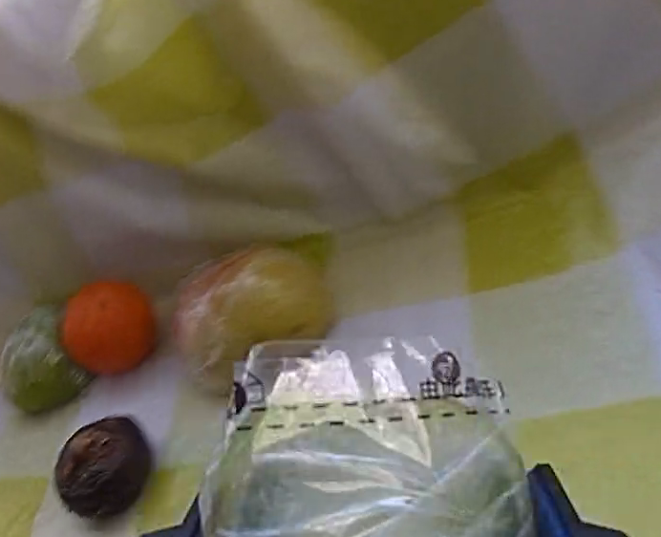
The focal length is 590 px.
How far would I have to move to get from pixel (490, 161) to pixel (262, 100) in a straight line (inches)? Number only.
3.5
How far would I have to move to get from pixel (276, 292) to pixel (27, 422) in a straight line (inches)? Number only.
5.7
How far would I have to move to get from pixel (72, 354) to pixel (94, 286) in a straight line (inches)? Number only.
1.2
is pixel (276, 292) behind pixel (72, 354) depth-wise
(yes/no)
no
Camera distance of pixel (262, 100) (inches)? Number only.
8.6
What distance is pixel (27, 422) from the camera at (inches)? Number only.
9.5
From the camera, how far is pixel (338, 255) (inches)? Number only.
9.4
